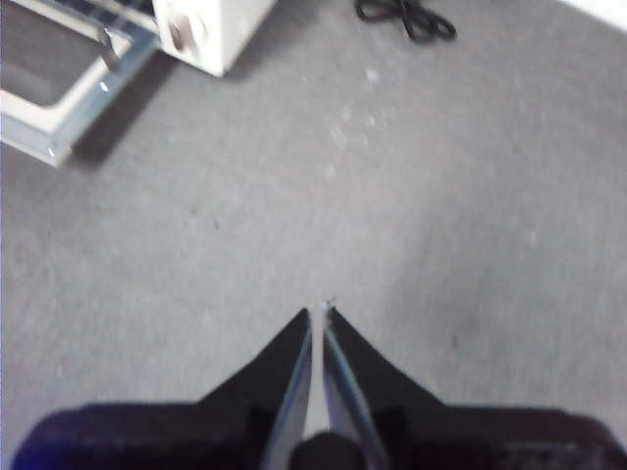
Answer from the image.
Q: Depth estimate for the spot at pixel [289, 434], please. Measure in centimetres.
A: 8.8 cm
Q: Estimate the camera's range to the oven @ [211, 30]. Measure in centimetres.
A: 38.6 cm
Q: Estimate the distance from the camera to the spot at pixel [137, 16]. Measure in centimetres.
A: 42.4 cm
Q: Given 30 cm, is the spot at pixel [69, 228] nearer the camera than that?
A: No
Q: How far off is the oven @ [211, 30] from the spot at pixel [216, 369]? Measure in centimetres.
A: 29.0 cm
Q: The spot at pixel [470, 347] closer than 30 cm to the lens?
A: No
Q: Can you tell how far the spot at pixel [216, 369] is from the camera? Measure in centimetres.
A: 36.6 cm
